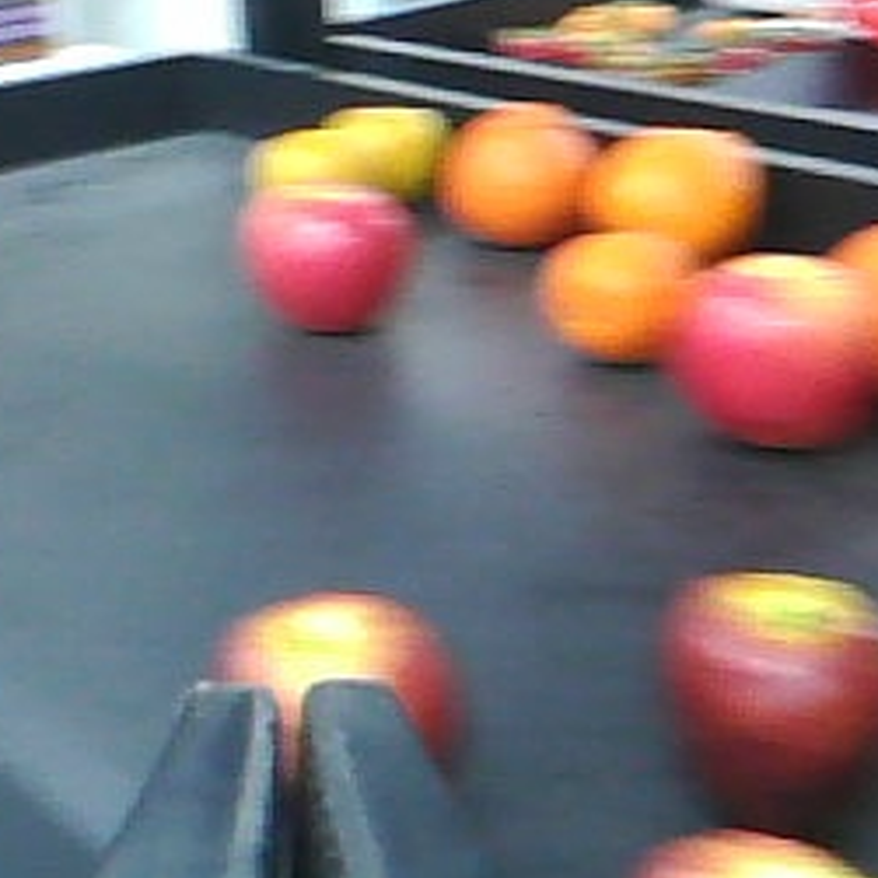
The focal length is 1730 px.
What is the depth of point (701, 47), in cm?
175.2
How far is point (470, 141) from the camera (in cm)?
119.2
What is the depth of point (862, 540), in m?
0.766
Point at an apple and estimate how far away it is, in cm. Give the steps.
Position in the image: (778, 348)
Opposite edges: (673, 349), (876, 349)
Size in the image = 876 - 673 = 203 px
True size ≈ 9.4 cm
Depth = focal length × true size / size in the image = 1730 × 9.4 / 203 = 80.1 cm
